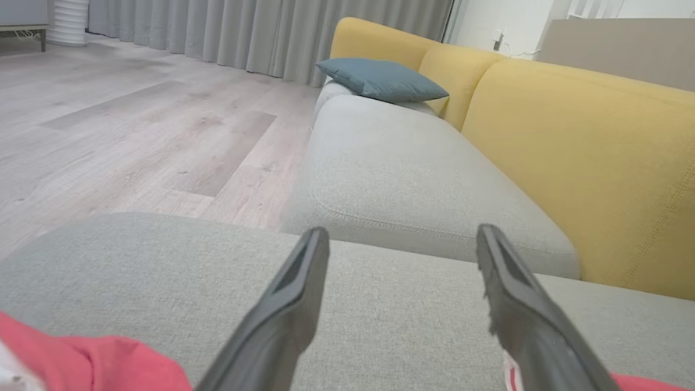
### How far does the camera sit from the spot at pixel x=536, y=236?
687 millimetres.

### Depth reading at the spot at pixel x=130, y=290?
333 millimetres.

### Of the two, the spot at pixel x=170, y=197 and the spot at pixel x=177, y=235, which one is farther back?
The spot at pixel x=170, y=197.

### Range to the spot at pixel x=626, y=211?
648 millimetres.

### Check which of the spot at pixel x=27, y=68 and the spot at pixel x=239, y=169 is farther from the camera.
The spot at pixel x=27, y=68.

